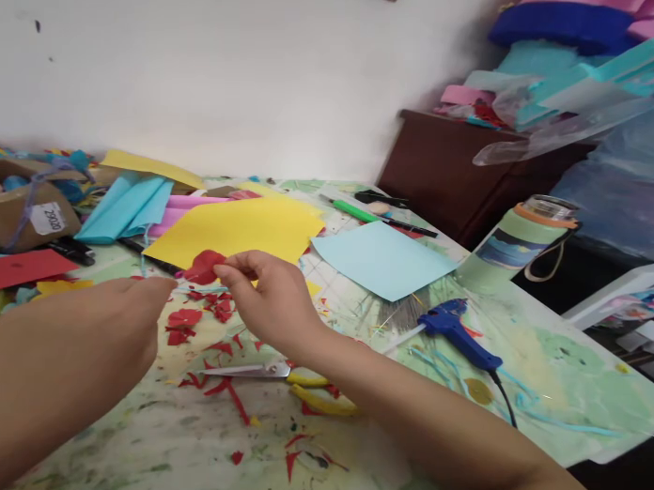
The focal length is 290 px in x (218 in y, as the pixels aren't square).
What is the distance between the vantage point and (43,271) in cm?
34.7

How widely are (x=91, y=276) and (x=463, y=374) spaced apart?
1.704 ft

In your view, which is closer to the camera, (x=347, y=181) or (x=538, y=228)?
(x=538, y=228)

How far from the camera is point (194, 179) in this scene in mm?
702

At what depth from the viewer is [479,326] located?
0.46 m

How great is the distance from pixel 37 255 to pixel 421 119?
2.786 ft

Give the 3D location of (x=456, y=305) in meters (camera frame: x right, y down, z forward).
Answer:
(0.187, 0.117, 0.451)

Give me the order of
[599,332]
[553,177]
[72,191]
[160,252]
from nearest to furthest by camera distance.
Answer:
[160,252] → [72,191] → [553,177] → [599,332]

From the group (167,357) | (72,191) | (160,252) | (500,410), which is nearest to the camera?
(167,357)

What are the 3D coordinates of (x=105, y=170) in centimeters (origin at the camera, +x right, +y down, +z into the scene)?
(-47.8, -21.5, 59.5)

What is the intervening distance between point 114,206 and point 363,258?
1.562ft

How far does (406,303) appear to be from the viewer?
459 mm

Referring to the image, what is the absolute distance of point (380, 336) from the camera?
397 mm

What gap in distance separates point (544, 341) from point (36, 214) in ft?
2.53

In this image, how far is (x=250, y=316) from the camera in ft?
0.74

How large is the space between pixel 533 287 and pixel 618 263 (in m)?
0.14

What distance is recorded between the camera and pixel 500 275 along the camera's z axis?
1.816ft

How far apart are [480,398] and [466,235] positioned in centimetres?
47.9

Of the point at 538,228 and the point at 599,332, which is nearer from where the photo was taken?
the point at 538,228

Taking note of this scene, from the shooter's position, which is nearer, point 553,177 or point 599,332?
point 553,177

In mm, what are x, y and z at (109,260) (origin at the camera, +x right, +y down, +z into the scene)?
(-337, 33, 429)

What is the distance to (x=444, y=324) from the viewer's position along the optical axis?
16.13 inches

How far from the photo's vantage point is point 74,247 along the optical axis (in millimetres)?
432
